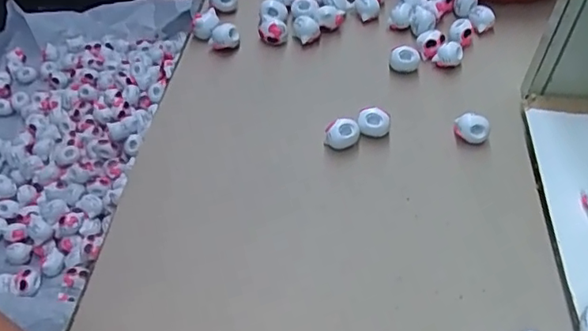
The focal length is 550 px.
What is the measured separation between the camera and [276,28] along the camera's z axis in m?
0.487

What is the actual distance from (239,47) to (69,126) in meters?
0.357

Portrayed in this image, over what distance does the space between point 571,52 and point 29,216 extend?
0.601 metres

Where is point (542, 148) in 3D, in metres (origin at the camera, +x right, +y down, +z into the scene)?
(0.188, -0.013, 0.401)

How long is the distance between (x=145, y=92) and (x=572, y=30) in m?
0.551

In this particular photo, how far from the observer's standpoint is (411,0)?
20.09 inches

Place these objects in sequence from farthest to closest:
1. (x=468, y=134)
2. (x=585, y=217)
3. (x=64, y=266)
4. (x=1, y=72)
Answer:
(x=1, y=72) → (x=64, y=266) → (x=468, y=134) → (x=585, y=217)

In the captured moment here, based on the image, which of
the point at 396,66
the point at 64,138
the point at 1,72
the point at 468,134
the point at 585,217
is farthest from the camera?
the point at 1,72

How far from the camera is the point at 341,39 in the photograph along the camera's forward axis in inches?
19.78

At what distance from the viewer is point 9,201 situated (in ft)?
2.266

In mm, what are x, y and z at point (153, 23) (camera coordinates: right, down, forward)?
(-222, -228, 889)

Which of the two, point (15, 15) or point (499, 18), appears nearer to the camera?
point (499, 18)

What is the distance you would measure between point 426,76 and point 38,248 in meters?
0.464

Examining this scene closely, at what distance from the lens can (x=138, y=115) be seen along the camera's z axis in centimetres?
72.0

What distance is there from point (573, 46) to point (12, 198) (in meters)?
0.636

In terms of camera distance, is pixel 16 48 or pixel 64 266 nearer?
pixel 64 266

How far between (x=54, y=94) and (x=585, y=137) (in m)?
0.682

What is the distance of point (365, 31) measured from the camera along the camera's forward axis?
1.681 ft

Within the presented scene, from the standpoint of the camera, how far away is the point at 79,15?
97.3cm

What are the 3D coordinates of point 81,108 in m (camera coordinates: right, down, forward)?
(-0.283, -0.077, 0.763)

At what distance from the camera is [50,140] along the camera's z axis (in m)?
0.731

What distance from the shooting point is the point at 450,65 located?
0.469 metres

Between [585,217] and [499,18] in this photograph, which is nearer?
[585,217]
